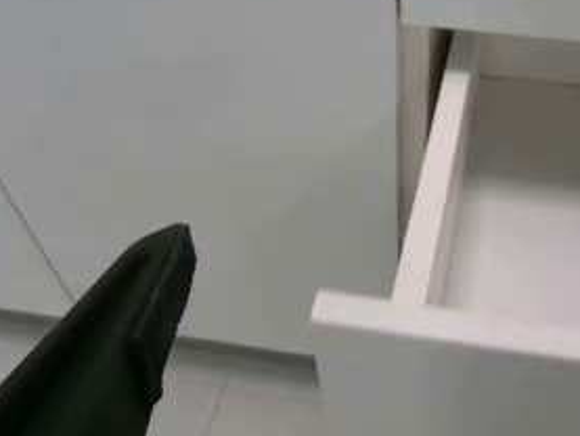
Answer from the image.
How far does the camera sit from pixel (x=275, y=309)? (in cm) A rough figure will do.
=> It's roughly 73 centimetres from the lens.
How far does the camera sit from pixel (x=34, y=246)? (in cm) A rough figure will do.
=> It's roughly 78 centimetres from the lens.
How far does the camera sit from pixel (x=243, y=24)? (in cm) A rough figure will do.
=> It's roughly 51 centimetres from the lens.
How far does the camera sit from pixel (x=507, y=78)? (in cm) A rough figure will do.
=> It's roughly 68 centimetres from the lens.
How far does the camera sit from pixel (x=298, y=405)? (in cm) A rough figure will do.
=> It's roughly 84 centimetres from the lens.
How far does the camera sit from pixel (x=392, y=340)? (in cm) A rough figure will do.
=> It's roughly 30 centimetres from the lens.
What's the range from the camera to pixel (x=321, y=269)? (in cm) A rough figure will do.
=> About 67 centimetres.
What's the distance between pixel (x=243, y=24) and pixel (x=298, y=405)? (in cm) A rough figure will do.
=> About 50 centimetres, straight-line.
